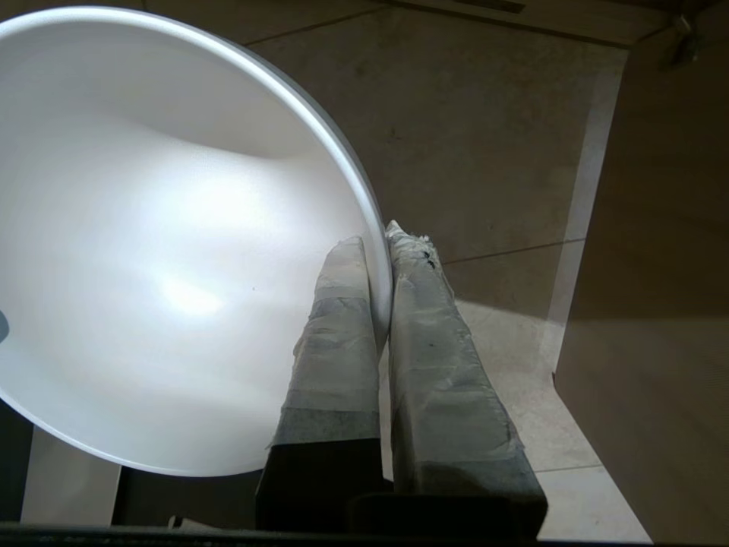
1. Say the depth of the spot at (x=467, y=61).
65.0 cm.
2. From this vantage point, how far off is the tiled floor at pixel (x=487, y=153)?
68.0 cm.
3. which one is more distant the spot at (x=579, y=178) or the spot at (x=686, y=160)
The spot at (x=579, y=178).
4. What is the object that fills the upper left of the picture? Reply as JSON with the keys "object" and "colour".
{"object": "bowl", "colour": "white"}
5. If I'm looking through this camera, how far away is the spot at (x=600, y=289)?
59.0 cm.
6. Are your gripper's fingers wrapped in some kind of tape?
Yes, they are.
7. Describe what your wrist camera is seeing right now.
My two gripper fingers, wrapped in worn, pale tape, are on either side of the rim of a large white bowl-like container. Below is a beige tiled floor, partly in shadow, with a brown panel-like surface on the right.
